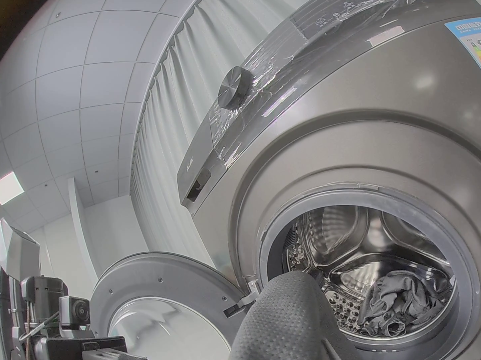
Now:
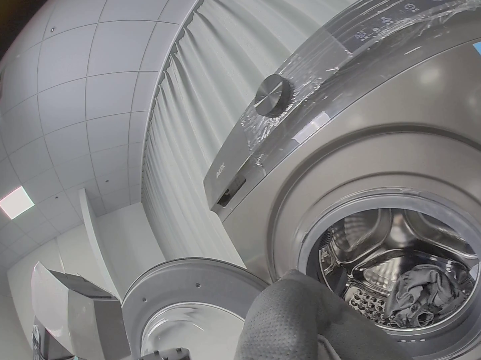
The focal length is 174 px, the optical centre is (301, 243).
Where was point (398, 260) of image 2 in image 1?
[377, 265]
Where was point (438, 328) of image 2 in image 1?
[410, 339]
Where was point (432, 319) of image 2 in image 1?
[404, 329]
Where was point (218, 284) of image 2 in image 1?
[179, 280]
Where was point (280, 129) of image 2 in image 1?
[239, 121]
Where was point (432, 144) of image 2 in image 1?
[395, 132]
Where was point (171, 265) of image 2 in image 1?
[136, 258]
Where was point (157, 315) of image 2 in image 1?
[122, 308]
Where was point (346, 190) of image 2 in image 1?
[302, 185]
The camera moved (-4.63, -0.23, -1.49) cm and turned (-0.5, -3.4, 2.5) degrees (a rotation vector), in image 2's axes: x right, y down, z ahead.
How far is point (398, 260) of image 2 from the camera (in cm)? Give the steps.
In image 1: (377, 265)
Lens distortion: too large to triangulate
Depth ≈ 47.5 cm
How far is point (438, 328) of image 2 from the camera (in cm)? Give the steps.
In image 1: (410, 339)
Lens distortion: too large to triangulate
Depth ≈ 26.1 cm
